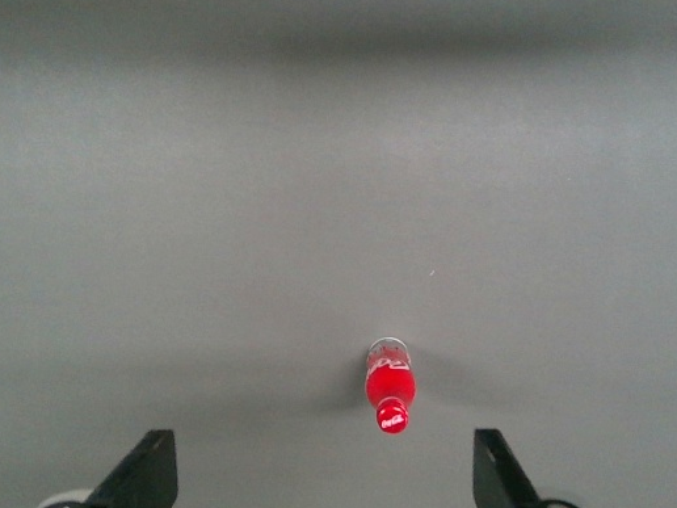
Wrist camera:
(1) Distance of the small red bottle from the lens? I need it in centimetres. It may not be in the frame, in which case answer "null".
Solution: 53.0cm.
